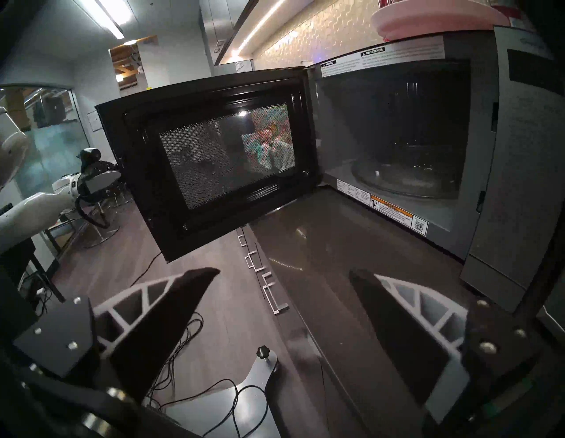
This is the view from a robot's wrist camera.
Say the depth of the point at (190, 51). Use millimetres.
4003 mm
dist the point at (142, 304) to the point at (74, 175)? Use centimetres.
55.2 cm
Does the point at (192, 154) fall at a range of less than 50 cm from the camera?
yes
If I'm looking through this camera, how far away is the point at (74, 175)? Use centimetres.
40.9 cm
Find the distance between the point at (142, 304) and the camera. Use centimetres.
6.8 cm
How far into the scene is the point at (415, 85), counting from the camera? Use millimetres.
550 mm
